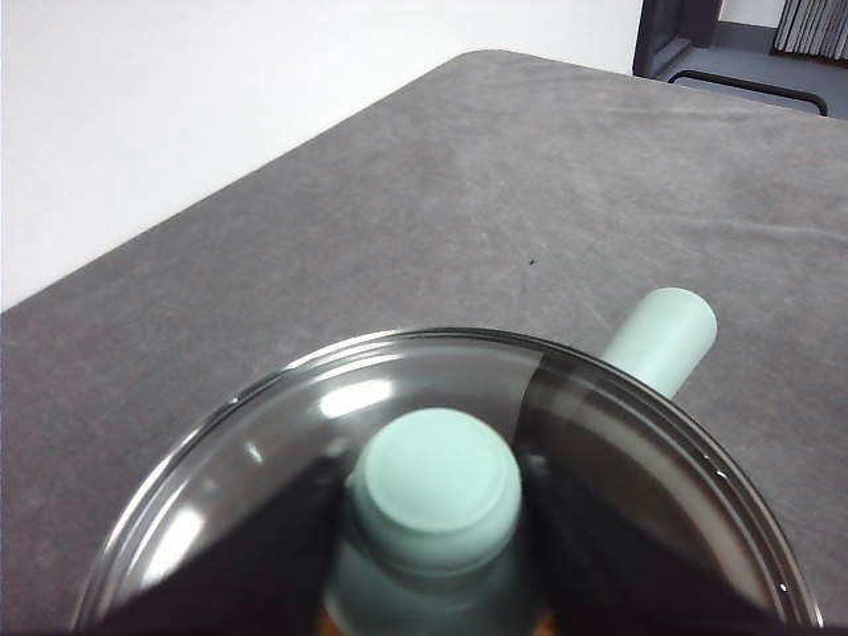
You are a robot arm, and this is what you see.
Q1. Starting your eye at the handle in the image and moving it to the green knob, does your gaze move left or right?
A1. Left

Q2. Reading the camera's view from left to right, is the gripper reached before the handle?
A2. Yes

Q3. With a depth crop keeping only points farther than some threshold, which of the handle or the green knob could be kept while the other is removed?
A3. The handle

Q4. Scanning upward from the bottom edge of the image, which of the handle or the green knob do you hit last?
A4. The handle

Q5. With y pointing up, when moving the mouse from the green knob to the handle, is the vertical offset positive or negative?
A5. Positive

